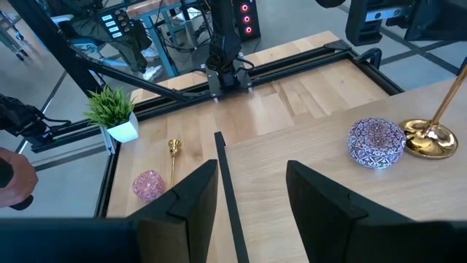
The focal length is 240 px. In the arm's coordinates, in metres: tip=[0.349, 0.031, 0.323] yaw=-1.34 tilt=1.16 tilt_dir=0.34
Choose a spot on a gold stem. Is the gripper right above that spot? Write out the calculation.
Gold stem: pixel (446, 98)
Where the gripper would land: below the image
Offset right in the image ≈ 0.205 m
Offset up in the image ≈ 0.148 m
Image right, in the arm's axes = (cos(yaw), sin(yaw)) = (cos(-1.34), sin(-1.34)) = (0.229, -0.973)
Image up, in the arm's axes = (-sin(yaw), cos(yaw)) = (0.973, 0.229)
Move = offset right × image right + offset up × image up = 0.205 × (0.229, -0.973) + 0.148 × (0.973, 0.229) = (0.191, -0.166) m
Goal = tip + move = (0.349, 0.031) + (0.191, -0.166) = (0.540, -0.135) m
Distance to move = √(0.191² + (-0.166)²) = 0.253 m
Lined up (within 0.02 m)? 0.253 ≥ 0.02, so no
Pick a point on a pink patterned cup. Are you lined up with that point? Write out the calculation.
Pink patterned cup: pixel (148, 183)
Where the gripper would land: below the image
Offset right in the image ≈ -0.270 m
Offset up in the image ≈ 0.212 m
Image right, in the arm's axes = (cos(yaw), sin(yaw)) = (cos(-1.34), sin(-1.34)) = (0.229, -0.973)
Image up, in the arm's axes = (-sin(yaw), cos(yaw)) = (0.973, 0.229)
Move = offset right × image right + offset up × image up = -0.270 × (0.229, -0.973) + 0.212 × (0.973, 0.229) = (0.144, 0.311) m
Goal = tip + move = (0.349, 0.031) + (0.144, 0.311) = (0.493, 0.342) m
Distance to move = √(0.144² + 0.311²) = 0.343 m
Lined up (within 0.02 m)? 0.343 ≥ 0.02, so no
